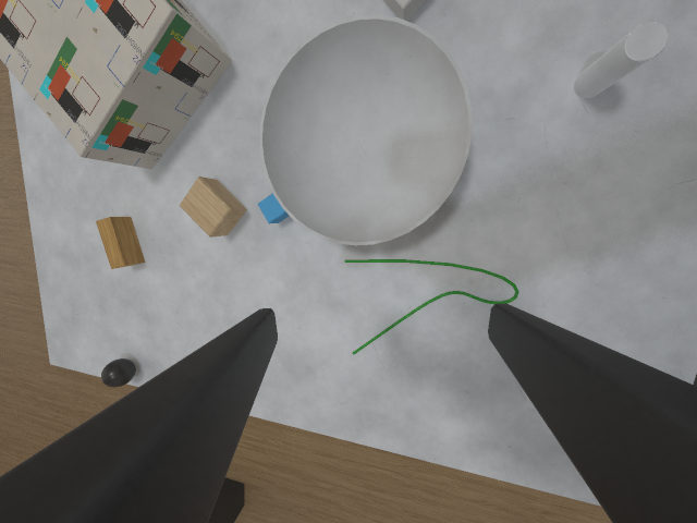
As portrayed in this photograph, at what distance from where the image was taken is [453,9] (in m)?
0.25

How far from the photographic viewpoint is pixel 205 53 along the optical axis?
0.924ft

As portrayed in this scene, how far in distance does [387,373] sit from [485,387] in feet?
0.36

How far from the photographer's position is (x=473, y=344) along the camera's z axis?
11.82 inches

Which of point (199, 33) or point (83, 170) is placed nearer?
point (199, 33)

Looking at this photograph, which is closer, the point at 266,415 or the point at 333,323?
the point at 333,323

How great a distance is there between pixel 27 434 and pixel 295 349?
2605 mm

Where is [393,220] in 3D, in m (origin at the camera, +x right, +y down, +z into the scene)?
(0.045, -0.040, 0.269)

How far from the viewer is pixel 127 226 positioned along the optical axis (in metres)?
0.37

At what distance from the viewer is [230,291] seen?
1.184 ft

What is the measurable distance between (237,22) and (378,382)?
0.44 m

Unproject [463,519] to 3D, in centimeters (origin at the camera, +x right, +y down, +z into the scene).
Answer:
(47.9, 107.3, 113.4)

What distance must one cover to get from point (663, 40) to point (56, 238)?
0.71 meters

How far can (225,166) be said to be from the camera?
33.3 cm

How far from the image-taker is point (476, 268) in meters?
0.28

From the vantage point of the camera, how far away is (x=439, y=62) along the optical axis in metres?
0.22

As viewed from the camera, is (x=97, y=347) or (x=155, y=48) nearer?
(x=155, y=48)
